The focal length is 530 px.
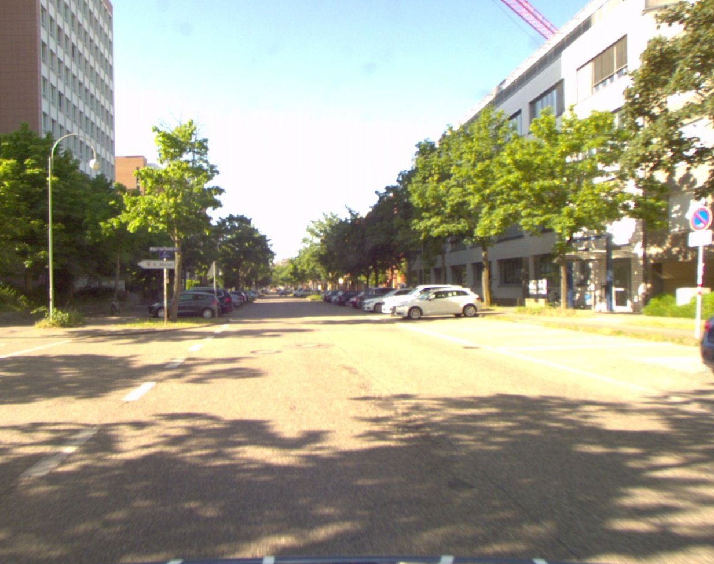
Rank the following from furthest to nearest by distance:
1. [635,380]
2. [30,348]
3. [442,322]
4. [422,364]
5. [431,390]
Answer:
[442,322]
[30,348]
[422,364]
[635,380]
[431,390]

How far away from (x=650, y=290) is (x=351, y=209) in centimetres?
3755

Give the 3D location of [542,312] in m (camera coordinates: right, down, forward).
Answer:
(7.97, 1.41, 25.31)

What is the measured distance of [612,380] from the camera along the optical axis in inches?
387

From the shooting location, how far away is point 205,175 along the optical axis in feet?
74.2

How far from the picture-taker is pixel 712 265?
2784 cm

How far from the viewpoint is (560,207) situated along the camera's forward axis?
78.5ft

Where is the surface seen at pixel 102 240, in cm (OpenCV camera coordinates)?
(-1350, -222, 2597)

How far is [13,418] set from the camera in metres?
6.43

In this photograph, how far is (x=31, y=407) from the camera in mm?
7095

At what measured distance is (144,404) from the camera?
7.37 m

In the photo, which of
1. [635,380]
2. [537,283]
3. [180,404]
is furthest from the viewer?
[537,283]

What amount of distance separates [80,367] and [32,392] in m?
2.79

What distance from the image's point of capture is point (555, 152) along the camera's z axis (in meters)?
22.0

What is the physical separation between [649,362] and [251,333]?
39.7 ft

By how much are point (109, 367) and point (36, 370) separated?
157cm

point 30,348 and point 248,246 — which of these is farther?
point 248,246

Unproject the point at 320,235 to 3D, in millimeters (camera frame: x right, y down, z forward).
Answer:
(-5902, -6729, 77204)

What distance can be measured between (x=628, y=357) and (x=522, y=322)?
9728mm

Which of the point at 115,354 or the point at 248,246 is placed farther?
the point at 248,246

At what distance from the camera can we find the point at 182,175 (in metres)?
20.9

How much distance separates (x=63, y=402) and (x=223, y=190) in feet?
54.8

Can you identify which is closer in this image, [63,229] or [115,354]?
[115,354]
